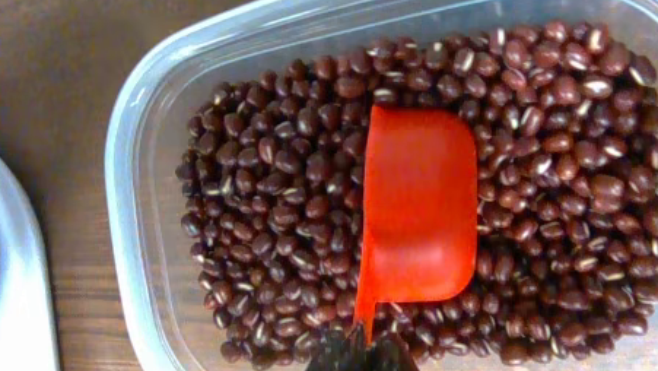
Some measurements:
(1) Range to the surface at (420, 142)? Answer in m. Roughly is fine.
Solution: 0.12 meters.
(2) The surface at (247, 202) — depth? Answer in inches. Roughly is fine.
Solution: 6 inches.
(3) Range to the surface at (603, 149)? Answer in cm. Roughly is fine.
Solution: 11 centimeters.
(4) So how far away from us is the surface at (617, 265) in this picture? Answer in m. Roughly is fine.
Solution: 0.12 meters.
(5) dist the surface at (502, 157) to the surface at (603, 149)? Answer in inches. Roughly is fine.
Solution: 1 inch.
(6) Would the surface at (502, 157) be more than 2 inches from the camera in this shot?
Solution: Yes.
